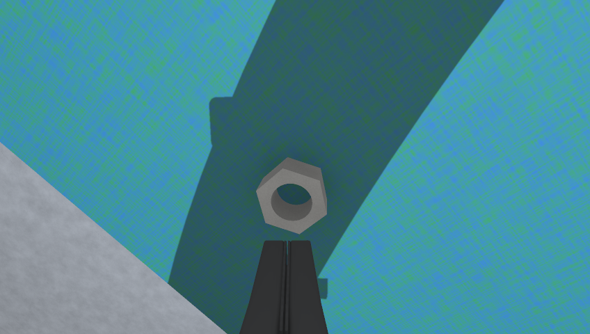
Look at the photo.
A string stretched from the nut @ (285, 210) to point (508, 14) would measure 5 inches.
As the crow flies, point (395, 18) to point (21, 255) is 58 inches.
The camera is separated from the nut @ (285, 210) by 6 inches.
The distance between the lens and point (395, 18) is 5 inches.
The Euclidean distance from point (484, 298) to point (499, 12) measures 6 inches.
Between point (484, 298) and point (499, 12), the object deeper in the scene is point (484, 298).
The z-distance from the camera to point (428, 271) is 6 inches.
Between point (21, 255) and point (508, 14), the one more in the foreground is point (508, 14).
